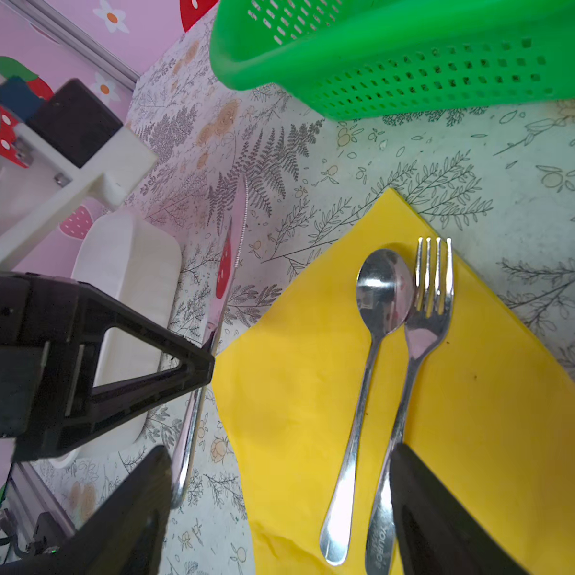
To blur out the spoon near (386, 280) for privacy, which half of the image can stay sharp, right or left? Left
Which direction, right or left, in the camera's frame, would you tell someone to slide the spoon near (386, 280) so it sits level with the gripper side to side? Left
